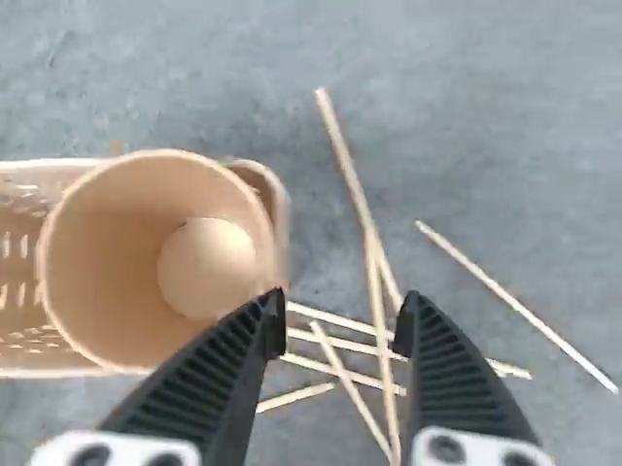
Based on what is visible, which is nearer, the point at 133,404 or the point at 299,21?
the point at 133,404

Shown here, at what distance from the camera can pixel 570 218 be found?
0.332 metres

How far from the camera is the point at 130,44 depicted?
327 millimetres

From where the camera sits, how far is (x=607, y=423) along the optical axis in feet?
1.043

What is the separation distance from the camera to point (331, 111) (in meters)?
0.329

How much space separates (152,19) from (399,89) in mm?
193

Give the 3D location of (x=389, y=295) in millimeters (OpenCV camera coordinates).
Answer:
(60, 49, 317)

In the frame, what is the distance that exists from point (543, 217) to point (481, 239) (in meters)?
0.051

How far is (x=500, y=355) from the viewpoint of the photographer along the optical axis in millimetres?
317

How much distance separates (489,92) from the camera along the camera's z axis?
13.35 inches

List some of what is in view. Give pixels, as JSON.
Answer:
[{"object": "nested tan cups", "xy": [147, 263]}]

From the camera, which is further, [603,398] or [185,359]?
[603,398]

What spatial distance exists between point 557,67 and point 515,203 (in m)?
0.114

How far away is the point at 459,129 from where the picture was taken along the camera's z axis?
335mm

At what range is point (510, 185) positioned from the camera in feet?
1.090

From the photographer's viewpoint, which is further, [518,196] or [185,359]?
[518,196]

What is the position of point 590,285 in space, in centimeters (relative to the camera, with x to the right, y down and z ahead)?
(21.0, 4.3, 32.8)

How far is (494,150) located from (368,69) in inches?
4.45
